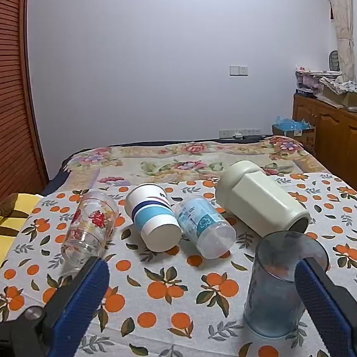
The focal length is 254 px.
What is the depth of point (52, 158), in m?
2.17
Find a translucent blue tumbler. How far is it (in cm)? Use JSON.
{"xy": [281, 287], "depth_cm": 18.5}
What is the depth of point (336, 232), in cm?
38.1
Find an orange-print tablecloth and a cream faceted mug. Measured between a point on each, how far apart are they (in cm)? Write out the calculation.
Orange-print tablecloth: pixel (188, 328), depth ≈ 24.0 cm
Cream faceted mug: pixel (263, 200), depth ≈ 34.3 cm
Gap in the image plane ≈ 16.5 cm
Depth gap = 34.3 - 24.0 = 10.3 cm
Straight-line distance = √(gap in the image plane² + depth gap²) = √(16.5² + 10.3²) = 19.5 cm
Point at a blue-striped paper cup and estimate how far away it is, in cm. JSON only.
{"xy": [153, 221], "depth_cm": 32.4}
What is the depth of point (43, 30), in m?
1.57
